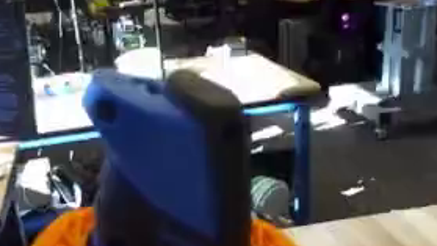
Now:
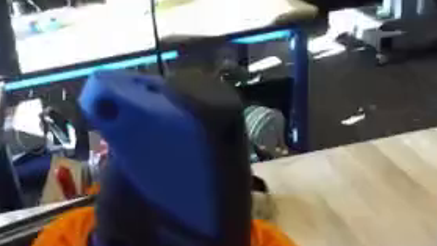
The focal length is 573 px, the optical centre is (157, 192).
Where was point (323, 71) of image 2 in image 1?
[324, 143]
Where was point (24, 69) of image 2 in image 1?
[40, 130]
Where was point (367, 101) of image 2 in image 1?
[366, 173]
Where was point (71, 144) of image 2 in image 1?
[76, 204]
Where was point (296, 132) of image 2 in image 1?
[298, 202]
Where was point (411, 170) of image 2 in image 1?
[411, 245]
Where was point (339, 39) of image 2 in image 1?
[339, 113]
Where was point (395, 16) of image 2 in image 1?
[393, 93]
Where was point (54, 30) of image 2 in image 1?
[67, 94]
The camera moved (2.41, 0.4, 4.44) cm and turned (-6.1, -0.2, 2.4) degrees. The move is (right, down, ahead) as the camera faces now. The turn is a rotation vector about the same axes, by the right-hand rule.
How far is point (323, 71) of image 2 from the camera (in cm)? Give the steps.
In image 1: (324, 143)
Lens distortion: small
With the camera's turn undone = (324, 143) rotated by (6.1, 0.2, -2.4) degrees = (325, 74)
Parallax in y = 74 - 71 = 3 px, too small to triangulate
Depth ~ 380.3 cm
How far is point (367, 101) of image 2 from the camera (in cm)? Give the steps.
In image 1: (366, 173)
Lens distortion: small
With the camera's turn undone = (366, 173) rotated by (6.1, 0.2, -2.4) degrees = (368, 103)
Parallax in y = 103 - 101 = 2 px, too small to triangulate
Depth ~ 329.9 cm
